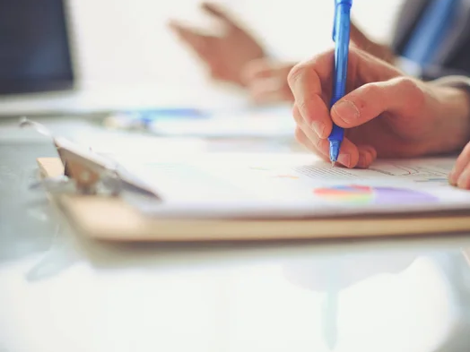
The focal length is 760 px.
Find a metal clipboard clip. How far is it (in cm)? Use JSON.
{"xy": [79, 167], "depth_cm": 43.9}
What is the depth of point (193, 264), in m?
0.386
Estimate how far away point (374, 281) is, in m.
0.386
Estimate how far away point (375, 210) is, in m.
0.415
